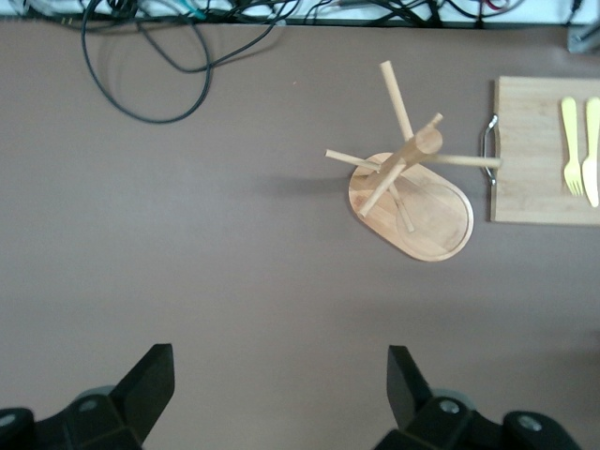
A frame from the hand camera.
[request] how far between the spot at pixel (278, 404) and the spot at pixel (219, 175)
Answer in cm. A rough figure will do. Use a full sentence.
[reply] In the real scene, the spot at pixel (278, 404) and the spot at pixel (219, 175) are separated by 40 cm, point to point.
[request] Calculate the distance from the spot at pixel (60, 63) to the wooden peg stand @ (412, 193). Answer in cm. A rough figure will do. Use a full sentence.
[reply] Measured in 3D, the distance from the spot at pixel (60, 63) to the wooden peg stand @ (412, 193) is 64 cm.
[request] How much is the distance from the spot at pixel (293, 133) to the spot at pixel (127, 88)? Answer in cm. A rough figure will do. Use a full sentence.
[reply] The distance separating the spot at pixel (293, 133) and the spot at pixel (127, 88) is roughly 30 cm.
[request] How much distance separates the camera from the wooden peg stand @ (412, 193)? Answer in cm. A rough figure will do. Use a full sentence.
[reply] The wooden peg stand @ (412, 193) has a depth from the camera of 60 cm.
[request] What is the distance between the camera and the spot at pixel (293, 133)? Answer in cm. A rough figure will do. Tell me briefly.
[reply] The spot at pixel (293, 133) sits 61 cm from the camera.
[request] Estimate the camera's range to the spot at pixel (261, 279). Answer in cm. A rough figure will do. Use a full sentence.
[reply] The spot at pixel (261, 279) is at a depth of 61 cm.
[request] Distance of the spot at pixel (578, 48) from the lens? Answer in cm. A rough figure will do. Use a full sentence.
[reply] The distance from the camera to the spot at pixel (578, 48) is 60 cm.
